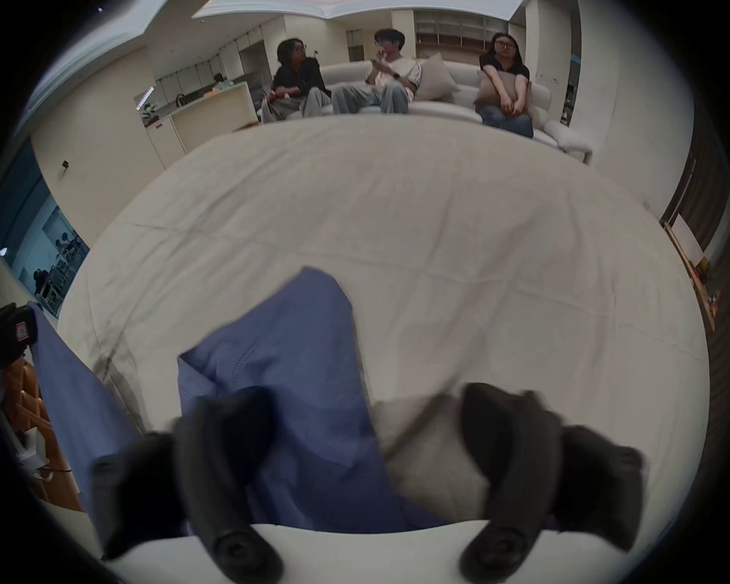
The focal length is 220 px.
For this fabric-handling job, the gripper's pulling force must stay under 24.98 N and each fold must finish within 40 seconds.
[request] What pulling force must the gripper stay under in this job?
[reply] The gripper's pulling force must stay under 24.98 N.
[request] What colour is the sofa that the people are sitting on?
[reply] The sofa is white.
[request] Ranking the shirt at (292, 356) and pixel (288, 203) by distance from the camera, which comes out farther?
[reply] pixel (288, 203)
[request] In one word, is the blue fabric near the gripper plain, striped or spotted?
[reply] Plain
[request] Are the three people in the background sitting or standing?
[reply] Sitting down
